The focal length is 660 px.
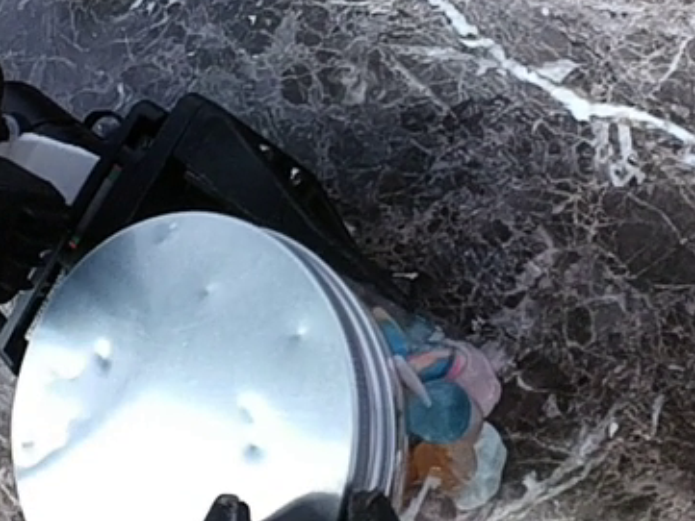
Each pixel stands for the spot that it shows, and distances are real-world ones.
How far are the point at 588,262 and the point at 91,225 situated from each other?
0.146m

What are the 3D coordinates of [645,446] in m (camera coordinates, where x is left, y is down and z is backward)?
(-0.083, 0.053, -0.168)

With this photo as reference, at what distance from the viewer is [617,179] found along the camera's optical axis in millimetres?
190

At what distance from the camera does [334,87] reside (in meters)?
0.248

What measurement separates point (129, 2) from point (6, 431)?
0.236m

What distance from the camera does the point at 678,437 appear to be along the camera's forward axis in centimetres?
16.4

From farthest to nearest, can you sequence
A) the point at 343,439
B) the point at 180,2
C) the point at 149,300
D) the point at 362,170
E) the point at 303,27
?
1. the point at 180,2
2. the point at 303,27
3. the point at 362,170
4. the point at 149,300
5. the point at 343,439

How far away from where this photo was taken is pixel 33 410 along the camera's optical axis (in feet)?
0.421

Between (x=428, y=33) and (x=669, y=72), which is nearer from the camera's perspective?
(x=669, y=72)

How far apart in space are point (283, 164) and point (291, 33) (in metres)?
0.082

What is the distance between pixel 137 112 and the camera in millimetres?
189

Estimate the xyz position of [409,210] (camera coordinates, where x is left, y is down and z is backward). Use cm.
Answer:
(-2.1, -1.7, -22.1)

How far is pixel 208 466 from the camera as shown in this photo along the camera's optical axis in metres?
0.109

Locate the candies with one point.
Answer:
[436,391]

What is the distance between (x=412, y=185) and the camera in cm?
22.2

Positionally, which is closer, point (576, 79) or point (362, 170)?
point (576, 79)

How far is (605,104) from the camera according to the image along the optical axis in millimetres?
196

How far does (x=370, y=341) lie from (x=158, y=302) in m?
0.043
